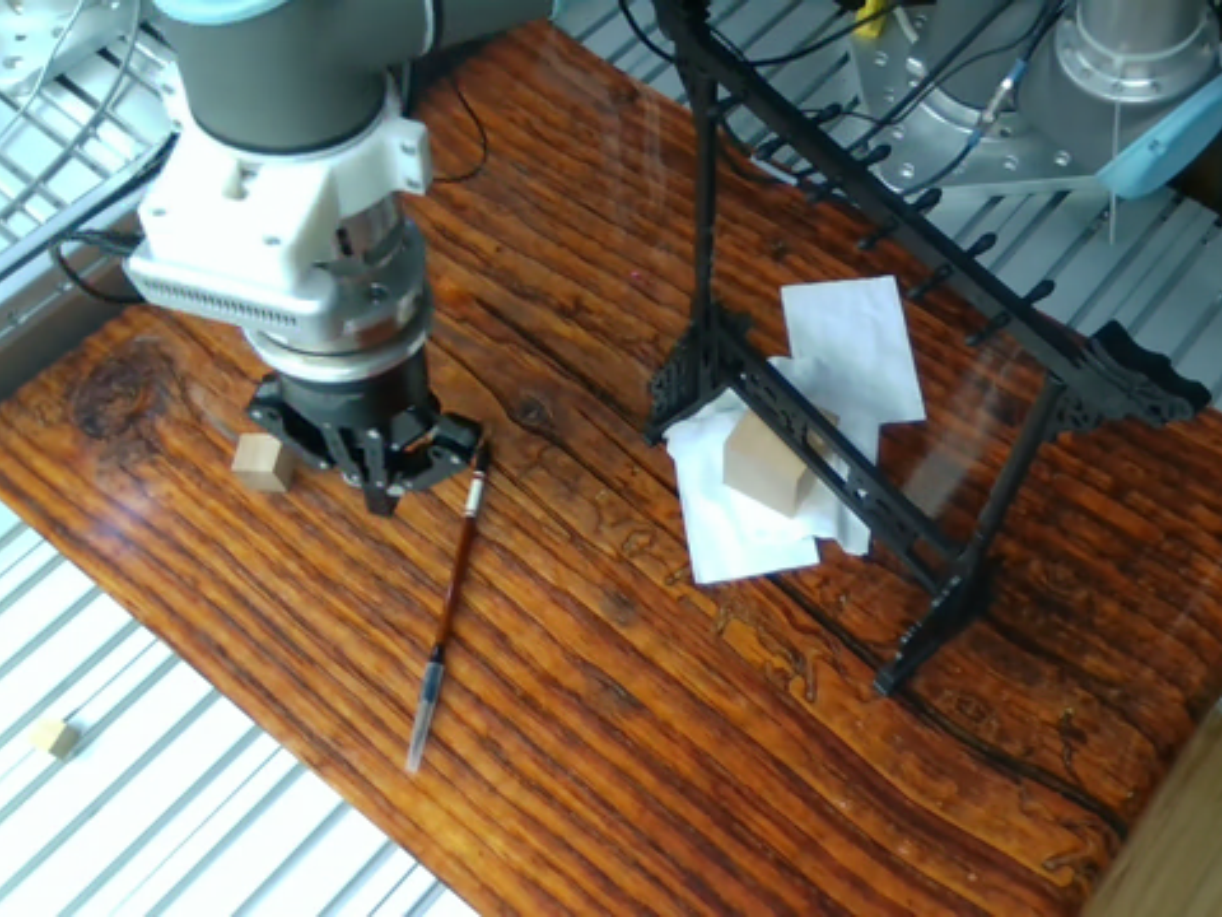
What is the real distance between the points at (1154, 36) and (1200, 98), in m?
0.081
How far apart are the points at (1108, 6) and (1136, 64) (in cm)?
5.4
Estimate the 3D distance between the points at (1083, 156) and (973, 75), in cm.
12.5
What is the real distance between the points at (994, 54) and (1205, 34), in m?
0.176
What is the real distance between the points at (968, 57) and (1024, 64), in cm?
6.1
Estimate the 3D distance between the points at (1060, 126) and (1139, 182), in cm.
7.5
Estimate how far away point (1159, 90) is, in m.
0.823
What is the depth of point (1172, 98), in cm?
82.9
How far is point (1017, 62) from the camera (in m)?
0.911
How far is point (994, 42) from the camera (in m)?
0.921
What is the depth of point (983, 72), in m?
0.948
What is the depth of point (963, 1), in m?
0.920
